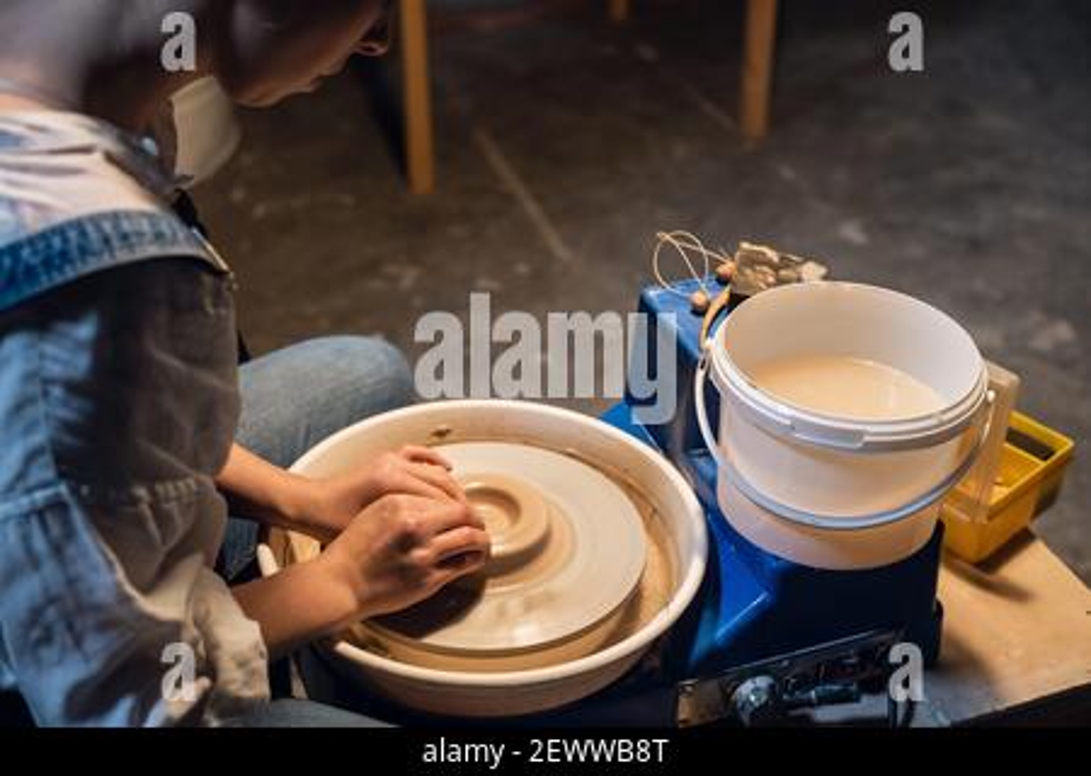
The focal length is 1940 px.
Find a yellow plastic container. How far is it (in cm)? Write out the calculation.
Pixel: (1009, 491)
Opposite edges: (956, 554), (1058, 432)
Apparent size = √((1058 - 956)² + (554 - 432)²) = 159 px
True size ≈ 14.3 cm
Depth = focal length × true size / apparent size = 1940 × 14.3 / 159 = 174.5 cm
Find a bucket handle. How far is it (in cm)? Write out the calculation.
Pixel: (808, 515)
Opposite edges: (704, 440), (939, 498)
Apparent size = √((939 - 704)² + (498 - 440)²) = 242 px
True size ≈ 18.8 cm
Depth = focal length × true size / apparent size = 1940 × 18.8 / 242 = 150.7 cm
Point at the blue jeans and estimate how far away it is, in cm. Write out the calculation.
Pixel: (292, 430)
Opposite edges: (272, 726), (330, 338)
Apparent size = √((330 - 272)² + (726 - 338)²) = 392 px
True size ≈ 34.9 cm
Depth = focal length × true size / apparent size = 1940 × 34.9 / 392 = 172.7 cm
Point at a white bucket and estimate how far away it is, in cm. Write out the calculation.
Pixel: (844, 449)
Opposite edges: (798, 561), (881, 289)
Apparent size = √((881 - 798)² + (561 - 289)²) = 284 px
True size ≈ 22.3 cm
Depth = focal length × true size / apparent size = 1940 × 22.3 / 284 = 152.3 cm
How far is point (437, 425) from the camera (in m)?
1.725
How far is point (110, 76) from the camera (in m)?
1.312
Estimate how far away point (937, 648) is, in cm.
165.6
